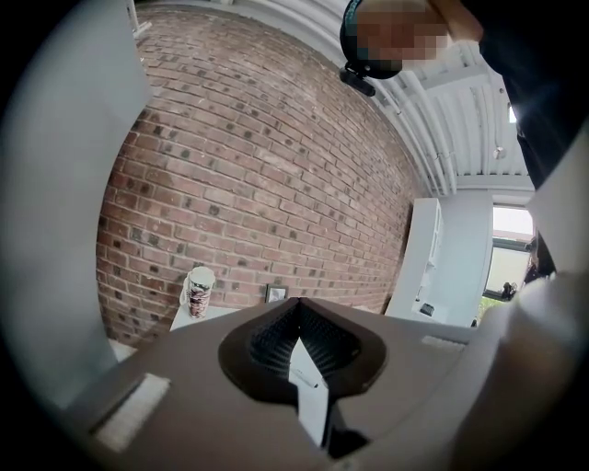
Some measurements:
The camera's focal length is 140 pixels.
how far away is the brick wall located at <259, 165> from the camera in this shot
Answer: Around 0.528 m.
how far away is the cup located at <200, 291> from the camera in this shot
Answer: Around 0.377 m.
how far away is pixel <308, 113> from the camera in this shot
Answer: Around 0.598 m.
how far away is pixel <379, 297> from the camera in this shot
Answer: Around 1.168 m.
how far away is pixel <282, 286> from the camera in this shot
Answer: Around 0.635 m.
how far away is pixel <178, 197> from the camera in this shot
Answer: Around 0.405 m.
